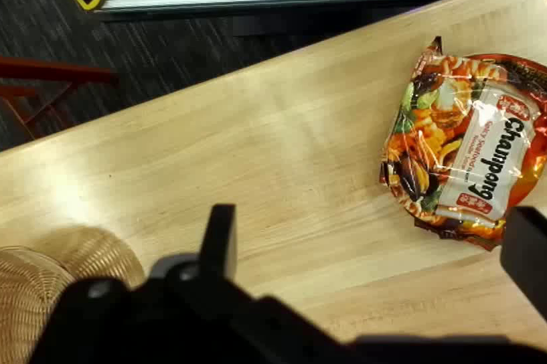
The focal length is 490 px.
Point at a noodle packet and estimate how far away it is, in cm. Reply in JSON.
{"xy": [482, 103], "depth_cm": 41.2}
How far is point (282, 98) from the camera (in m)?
0.473
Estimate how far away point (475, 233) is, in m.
0.433
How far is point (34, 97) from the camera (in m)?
1.483
